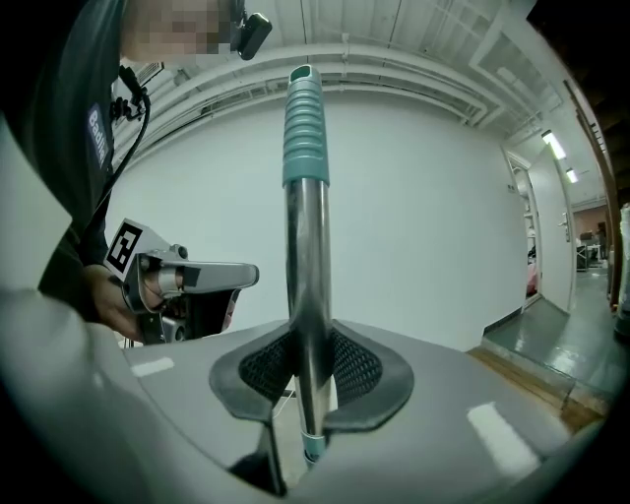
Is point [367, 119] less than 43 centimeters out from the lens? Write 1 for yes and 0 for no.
0
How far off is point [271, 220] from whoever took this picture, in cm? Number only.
97.6
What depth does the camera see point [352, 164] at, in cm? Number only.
97.9
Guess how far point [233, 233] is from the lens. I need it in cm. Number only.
98.4
